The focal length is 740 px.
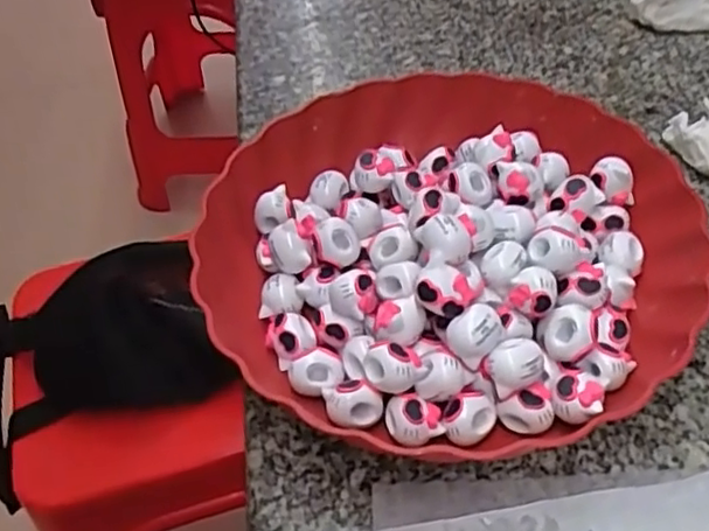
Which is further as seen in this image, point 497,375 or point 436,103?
point 436,103

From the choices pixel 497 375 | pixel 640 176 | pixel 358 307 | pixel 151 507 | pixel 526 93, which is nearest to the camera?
pixel 497 375

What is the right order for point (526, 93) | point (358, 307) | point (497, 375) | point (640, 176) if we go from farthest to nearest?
point (526, 93)
point (640, 176)
point (358, 307)
point (497, 375)

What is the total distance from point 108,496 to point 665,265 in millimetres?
485

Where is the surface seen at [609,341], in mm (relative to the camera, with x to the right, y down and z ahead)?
(120, 36, 342)

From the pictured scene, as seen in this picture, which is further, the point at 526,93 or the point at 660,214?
the point at 526,93

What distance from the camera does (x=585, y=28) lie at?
1.885ft

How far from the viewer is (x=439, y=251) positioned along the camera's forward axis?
337 millimetres

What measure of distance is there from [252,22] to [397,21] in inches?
4.74

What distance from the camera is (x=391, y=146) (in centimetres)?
44.7

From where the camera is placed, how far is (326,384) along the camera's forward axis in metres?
0.343

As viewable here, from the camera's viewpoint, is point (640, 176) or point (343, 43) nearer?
point (640, 176)

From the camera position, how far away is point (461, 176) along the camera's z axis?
1.317 feet

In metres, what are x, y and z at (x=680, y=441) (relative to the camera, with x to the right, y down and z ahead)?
(0.148, 0.080, 0.327)

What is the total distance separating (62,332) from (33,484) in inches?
5.55

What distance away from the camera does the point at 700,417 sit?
33.4cm

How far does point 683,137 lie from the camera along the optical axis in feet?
1.472

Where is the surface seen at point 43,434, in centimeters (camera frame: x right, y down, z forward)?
(-27.5, 15.1, 65.7)

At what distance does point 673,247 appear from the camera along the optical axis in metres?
0.365

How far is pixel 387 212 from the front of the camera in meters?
0.406

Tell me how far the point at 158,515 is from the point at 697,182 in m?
0.511

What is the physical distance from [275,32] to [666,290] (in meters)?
0.386

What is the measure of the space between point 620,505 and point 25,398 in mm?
570
